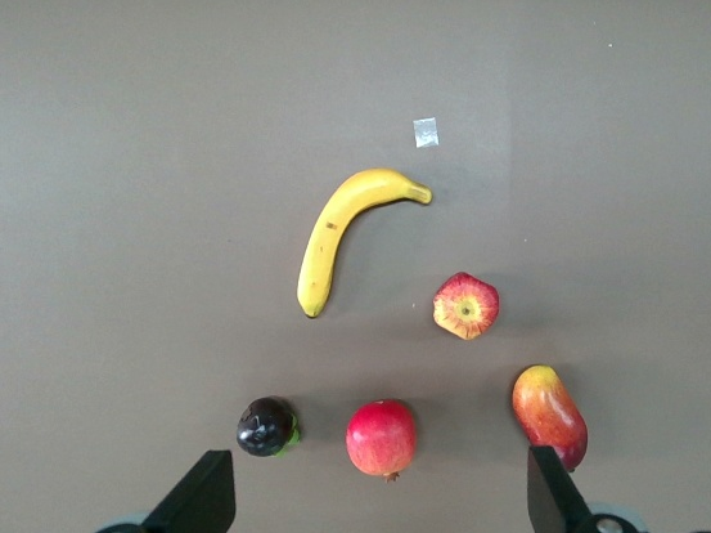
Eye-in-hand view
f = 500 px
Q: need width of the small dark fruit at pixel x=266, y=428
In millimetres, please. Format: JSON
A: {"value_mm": 67}
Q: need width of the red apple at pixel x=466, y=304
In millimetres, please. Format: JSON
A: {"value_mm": 65}
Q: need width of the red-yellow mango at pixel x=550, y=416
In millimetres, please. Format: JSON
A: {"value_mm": 60}
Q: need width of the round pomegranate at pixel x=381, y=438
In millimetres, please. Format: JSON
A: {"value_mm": 76}
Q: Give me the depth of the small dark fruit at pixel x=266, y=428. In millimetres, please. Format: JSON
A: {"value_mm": 534}
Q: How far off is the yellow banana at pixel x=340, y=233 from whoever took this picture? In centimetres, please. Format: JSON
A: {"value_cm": 53}
